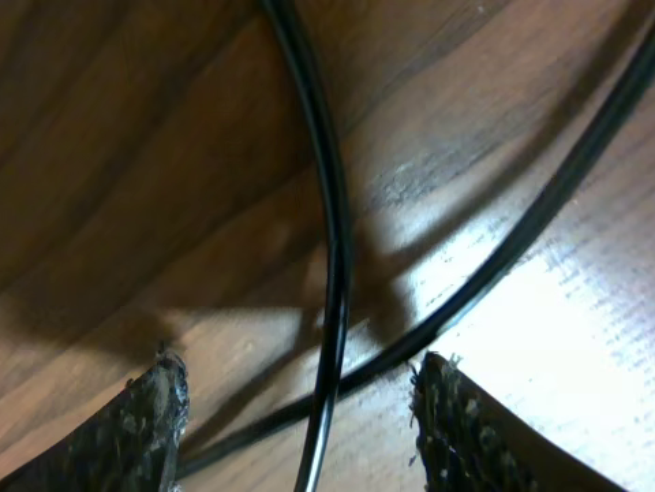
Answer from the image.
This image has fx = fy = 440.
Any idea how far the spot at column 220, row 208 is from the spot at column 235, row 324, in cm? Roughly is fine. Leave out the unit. 3
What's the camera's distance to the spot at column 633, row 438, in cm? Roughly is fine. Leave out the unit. 12
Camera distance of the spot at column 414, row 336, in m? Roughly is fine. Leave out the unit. 0.10
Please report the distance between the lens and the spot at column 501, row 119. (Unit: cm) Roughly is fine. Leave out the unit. 9
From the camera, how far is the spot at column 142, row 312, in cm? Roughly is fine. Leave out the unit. 10
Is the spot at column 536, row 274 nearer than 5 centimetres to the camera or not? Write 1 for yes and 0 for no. 0
